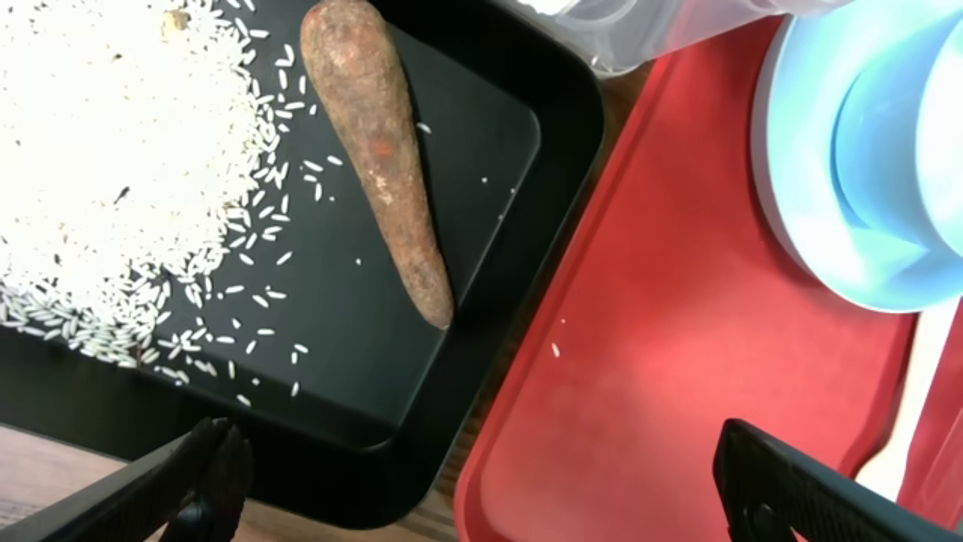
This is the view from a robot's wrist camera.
Q1. State whether the white spoon appears left or right of the gripper.
A1. right

Q2. Is the black tub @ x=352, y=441 on the left or right of the gripper as seen in the photo?
A2. left

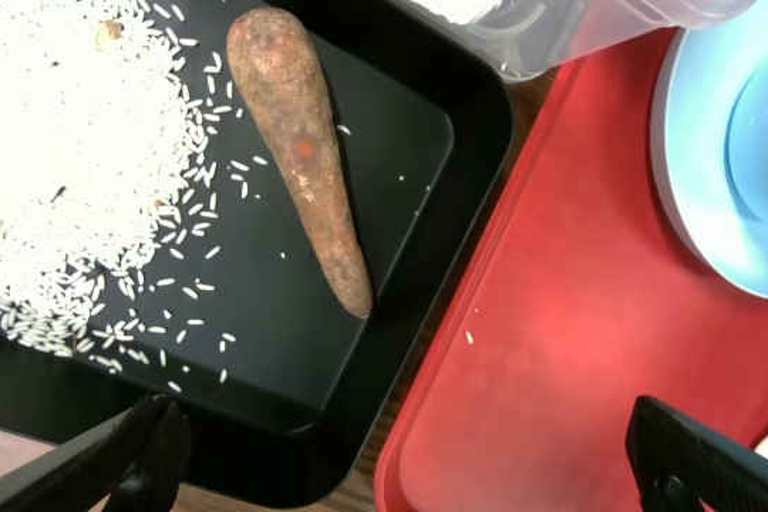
Q3. State whether the black tub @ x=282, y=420 appears left or right of the gripper.
A3. left

Q4. Is the red tray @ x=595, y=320 on the left or right of the gripper as seen in the photo?
A4. right

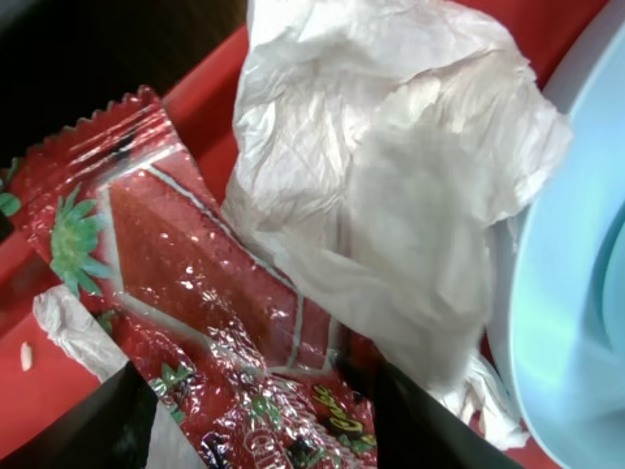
Q5. State whether the light blue plate @ x=599, y=421 appears left or right of the gripper.
A5. right

Q6. Is the white tissue @ x=402, y=134 on the left or right of the gripper as seen in the photo?
A6. right

